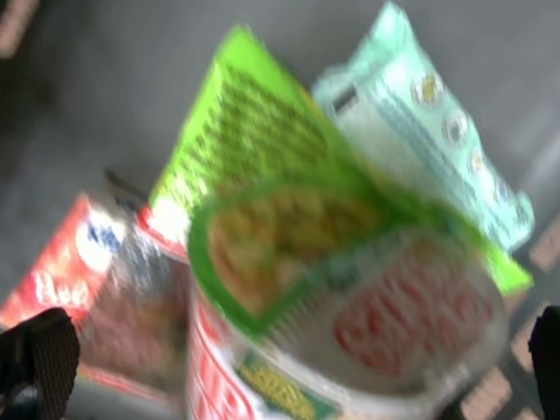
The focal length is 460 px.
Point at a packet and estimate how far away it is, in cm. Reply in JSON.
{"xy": [392, 106], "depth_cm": 16.9}
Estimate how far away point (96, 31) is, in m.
0.181
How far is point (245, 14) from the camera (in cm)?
18.6
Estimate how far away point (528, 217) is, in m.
0.199
